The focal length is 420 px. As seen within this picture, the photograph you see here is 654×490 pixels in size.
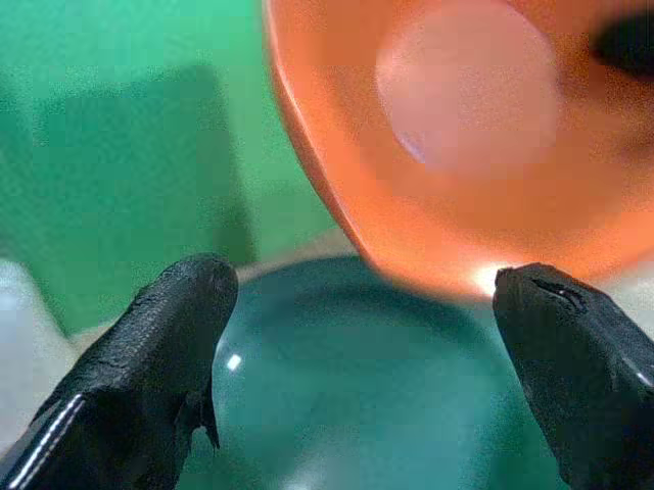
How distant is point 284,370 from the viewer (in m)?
0.242

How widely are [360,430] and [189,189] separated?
0.225 meters

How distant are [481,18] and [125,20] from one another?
0.220 m

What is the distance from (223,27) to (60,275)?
0.217m

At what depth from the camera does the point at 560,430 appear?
0.247ft

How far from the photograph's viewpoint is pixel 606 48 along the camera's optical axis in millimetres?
180

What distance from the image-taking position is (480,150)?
191 mm

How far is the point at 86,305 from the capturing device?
0.320 metres

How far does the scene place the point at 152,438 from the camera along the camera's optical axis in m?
0.065

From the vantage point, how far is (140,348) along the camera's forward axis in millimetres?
63

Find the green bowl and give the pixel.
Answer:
(368, 398)

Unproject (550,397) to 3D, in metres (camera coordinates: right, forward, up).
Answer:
(0.042, 0.079, -0.029)

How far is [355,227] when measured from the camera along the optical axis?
0.132 metres

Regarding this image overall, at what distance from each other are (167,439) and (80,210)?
0.276 metres

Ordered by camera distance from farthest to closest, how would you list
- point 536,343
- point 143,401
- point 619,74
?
point 619,74 → point 536,343 → point 143,401

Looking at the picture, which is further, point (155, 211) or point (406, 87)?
point (155, 211)

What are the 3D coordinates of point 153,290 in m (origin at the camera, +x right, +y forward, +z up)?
(-0.033, 0.077, -0.009)

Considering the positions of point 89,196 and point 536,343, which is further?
point 89,196
